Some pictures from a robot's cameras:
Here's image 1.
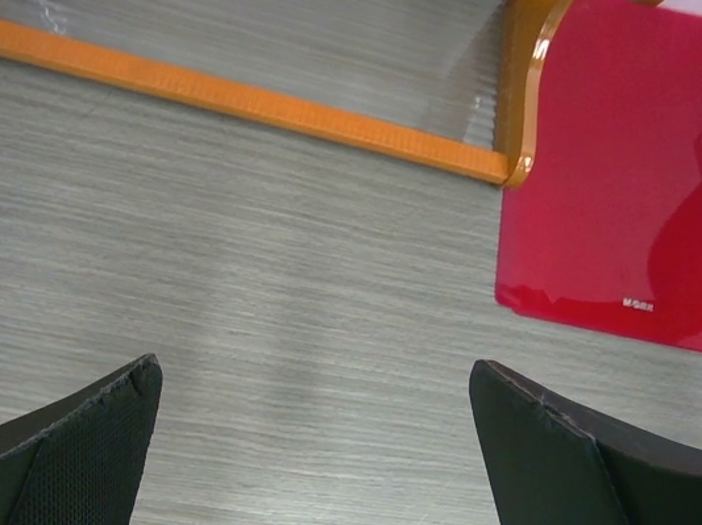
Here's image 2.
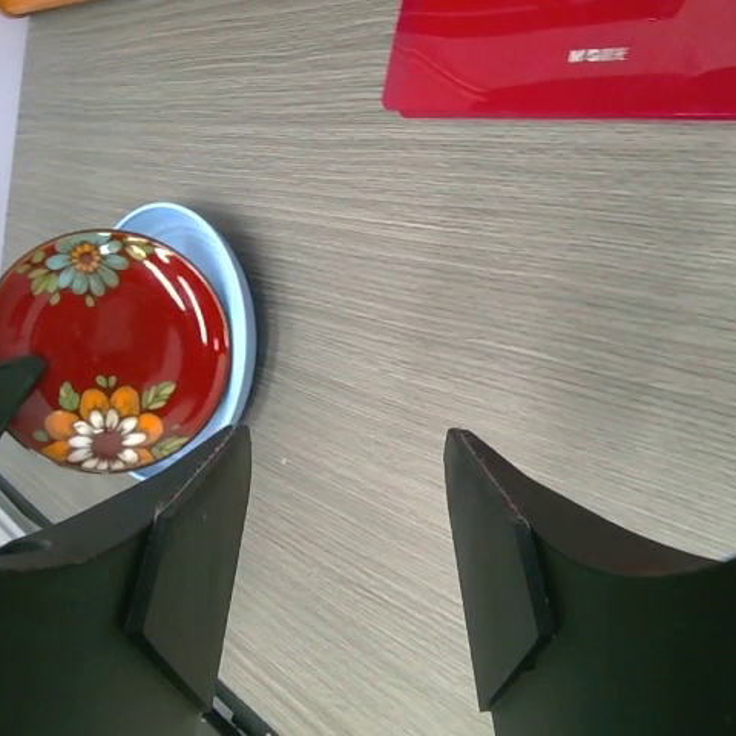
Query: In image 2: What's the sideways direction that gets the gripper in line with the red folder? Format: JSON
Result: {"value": "right"}
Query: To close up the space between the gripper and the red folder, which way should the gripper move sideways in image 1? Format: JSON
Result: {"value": "right"}
